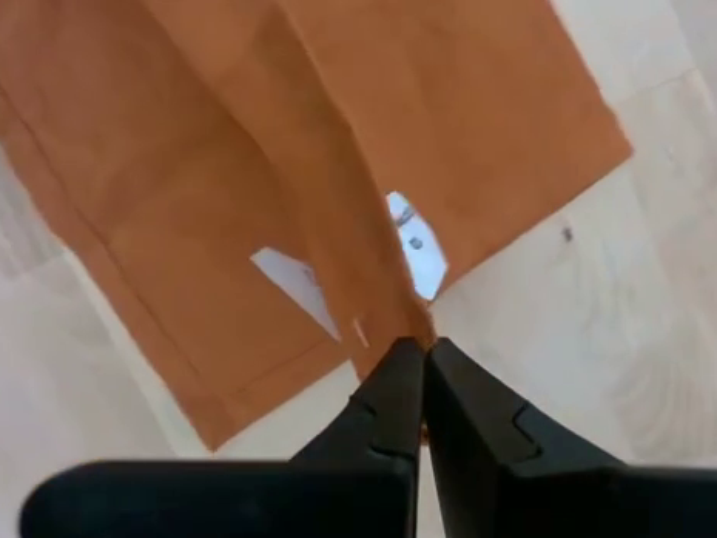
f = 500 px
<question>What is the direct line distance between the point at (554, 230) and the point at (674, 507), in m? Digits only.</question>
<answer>0.200</answer>
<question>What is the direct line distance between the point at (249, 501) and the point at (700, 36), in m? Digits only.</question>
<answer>0.260</answer>
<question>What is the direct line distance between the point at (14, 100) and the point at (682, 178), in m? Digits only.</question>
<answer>0.284</answer>
